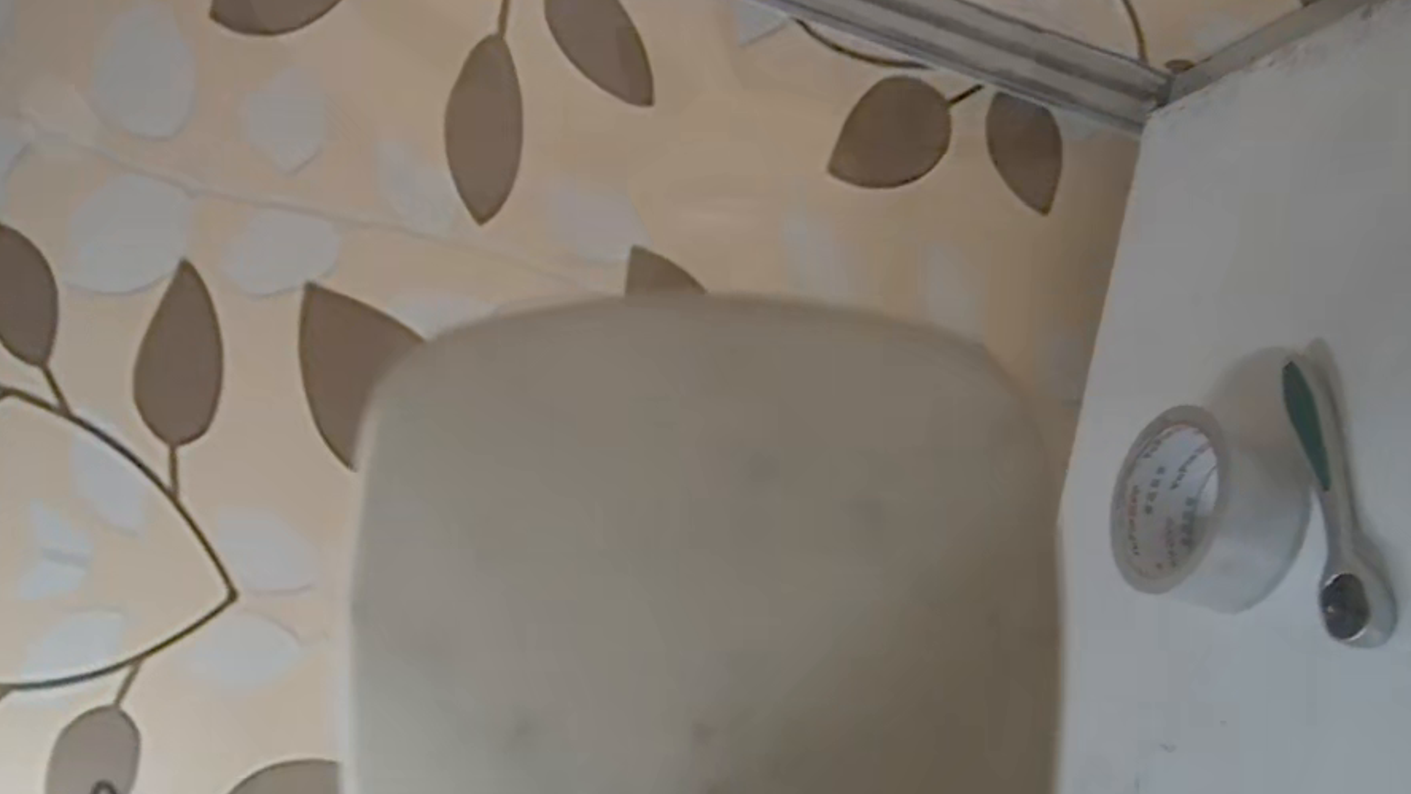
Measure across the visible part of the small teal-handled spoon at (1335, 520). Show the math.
True size ≈ 14.3 cm
Edge pixels: (1294, 355), (1367, 644)
Size in the image = √((1367 − 1294)² + (644 − 355)²) = 298 px
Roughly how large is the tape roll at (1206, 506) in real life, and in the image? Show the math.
True size ≈ 8.5 cm
Edge pixels: (1173, 593), (1239, 436)
Size in the image = √((1239 − 1173)² + (593 − 436)²) = 170 px
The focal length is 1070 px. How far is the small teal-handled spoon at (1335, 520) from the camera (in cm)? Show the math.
Distance from the camera = focal length × true size ÷ size in the image = 1070 × 14.3 ÷ 298 = 51.3 cm
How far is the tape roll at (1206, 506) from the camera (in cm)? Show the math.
Distance from the camera = focal length × true size ÷ size in the image = 1070 × 8.5 ÷ 170 = 53.5 cm
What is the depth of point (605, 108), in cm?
72.0
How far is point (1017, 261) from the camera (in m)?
0.766
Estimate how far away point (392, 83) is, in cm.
69.9
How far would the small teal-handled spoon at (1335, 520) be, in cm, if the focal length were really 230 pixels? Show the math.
Distance from the camera = focal length × true size ÷ size in the image = 230 × 14.3 ÷ 298 = 11.0 cm
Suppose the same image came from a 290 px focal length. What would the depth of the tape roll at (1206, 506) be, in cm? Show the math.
Distance from the camera = focal length × true size ÷ size in the image = 290 × 8.5 ÷ 170 = 14.5 cm
